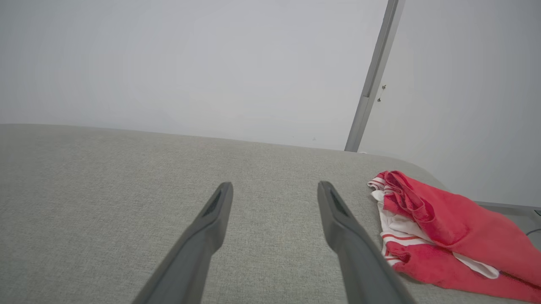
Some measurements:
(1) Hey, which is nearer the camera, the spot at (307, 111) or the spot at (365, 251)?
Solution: The spot at (365, 251)
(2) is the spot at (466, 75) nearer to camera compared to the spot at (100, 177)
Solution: No
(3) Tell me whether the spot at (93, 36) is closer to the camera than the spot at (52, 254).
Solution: No
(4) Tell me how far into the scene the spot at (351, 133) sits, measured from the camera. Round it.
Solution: 67 centimetres
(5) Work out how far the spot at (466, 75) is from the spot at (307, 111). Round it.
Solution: 51 centimetres
